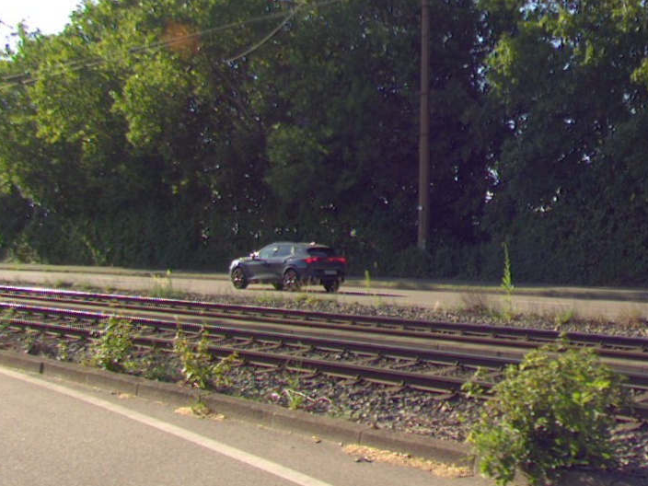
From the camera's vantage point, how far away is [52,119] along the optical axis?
175 feet

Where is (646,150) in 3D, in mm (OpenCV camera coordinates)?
(10676, -2998, 29162)

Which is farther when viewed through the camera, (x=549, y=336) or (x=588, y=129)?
(x=588, y=129)

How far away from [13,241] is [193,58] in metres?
22.4

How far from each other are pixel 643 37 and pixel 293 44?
1714cm

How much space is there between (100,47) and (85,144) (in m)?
5.60

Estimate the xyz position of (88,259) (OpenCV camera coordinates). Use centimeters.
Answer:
(-1371, 87, 5895)

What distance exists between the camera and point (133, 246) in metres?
54.5

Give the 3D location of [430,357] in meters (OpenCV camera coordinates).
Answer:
(1.28, 1.32, 10.89)

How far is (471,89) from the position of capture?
41.7 metres

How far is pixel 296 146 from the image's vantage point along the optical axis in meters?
40.3

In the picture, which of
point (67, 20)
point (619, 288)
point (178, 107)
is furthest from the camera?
point (67, 20)

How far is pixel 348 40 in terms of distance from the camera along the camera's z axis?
134ft

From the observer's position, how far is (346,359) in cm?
1172

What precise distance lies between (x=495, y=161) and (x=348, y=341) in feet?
87.6

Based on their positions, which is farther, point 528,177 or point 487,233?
point 487,233

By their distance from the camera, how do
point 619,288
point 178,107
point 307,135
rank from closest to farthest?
1. point 619,288
2. point 307,135
3. point 178,107

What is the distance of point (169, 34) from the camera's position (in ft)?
142

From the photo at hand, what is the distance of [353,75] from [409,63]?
2542 mm

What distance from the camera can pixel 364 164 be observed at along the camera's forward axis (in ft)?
128

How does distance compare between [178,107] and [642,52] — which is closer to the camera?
[642,52]

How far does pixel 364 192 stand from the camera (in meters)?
40.7

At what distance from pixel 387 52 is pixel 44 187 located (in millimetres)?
28759
